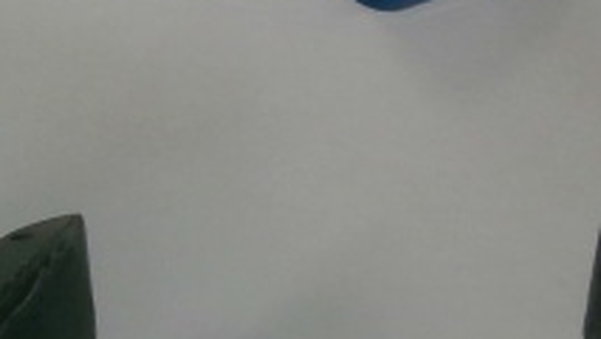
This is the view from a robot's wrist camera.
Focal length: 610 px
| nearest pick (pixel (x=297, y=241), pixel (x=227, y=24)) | pixel (x=297, y=241) |
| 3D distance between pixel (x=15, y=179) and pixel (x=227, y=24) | 4.0 inches |
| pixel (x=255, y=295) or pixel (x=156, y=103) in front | pixel (x=255, y=295) |
